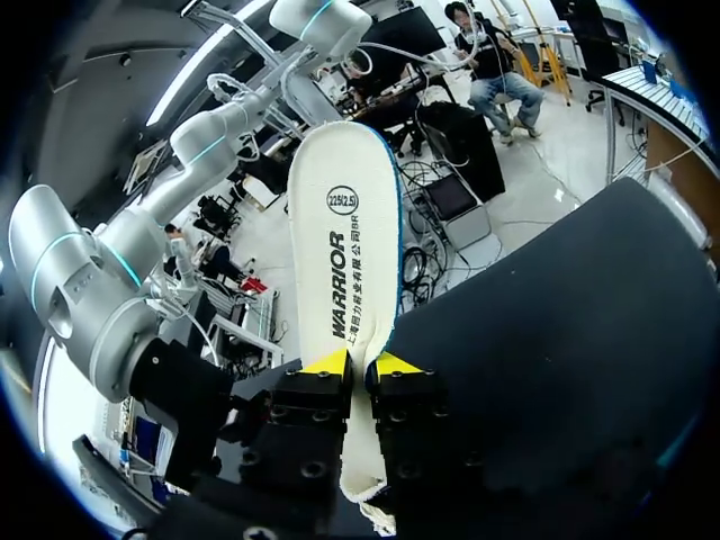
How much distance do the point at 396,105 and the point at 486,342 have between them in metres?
1.607

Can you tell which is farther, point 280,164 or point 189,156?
point 280,164

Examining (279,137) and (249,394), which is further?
(279,137)

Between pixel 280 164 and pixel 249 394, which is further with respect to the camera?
pixel 280 164

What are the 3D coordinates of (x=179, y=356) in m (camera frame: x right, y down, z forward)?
(-0.140, 0.070, 0.133)

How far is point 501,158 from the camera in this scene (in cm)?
146.3

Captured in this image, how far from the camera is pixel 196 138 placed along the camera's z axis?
15.06 inches

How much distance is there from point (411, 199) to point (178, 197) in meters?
1.067

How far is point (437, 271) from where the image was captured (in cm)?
114.9

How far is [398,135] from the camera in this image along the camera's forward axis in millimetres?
2219

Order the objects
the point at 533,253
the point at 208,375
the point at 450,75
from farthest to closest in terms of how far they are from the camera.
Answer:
the point at 450,75 > the point at 533,253 > the point at 208,375

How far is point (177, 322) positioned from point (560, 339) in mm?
1911

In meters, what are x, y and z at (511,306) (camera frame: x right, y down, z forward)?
(0.206, 0.058, 0.279)

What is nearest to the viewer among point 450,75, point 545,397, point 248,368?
point 545,397

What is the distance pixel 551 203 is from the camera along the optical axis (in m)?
1.038

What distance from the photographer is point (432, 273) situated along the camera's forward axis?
1.158 meters

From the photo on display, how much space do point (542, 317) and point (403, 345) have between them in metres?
0.212

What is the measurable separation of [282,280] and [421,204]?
1.532 metres

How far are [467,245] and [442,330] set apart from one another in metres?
0.934

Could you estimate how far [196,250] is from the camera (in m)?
1.994

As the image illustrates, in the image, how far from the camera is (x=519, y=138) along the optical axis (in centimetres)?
145.6

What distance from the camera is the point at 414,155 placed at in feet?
6.766

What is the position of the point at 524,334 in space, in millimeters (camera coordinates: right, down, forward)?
(212, 92, 248)
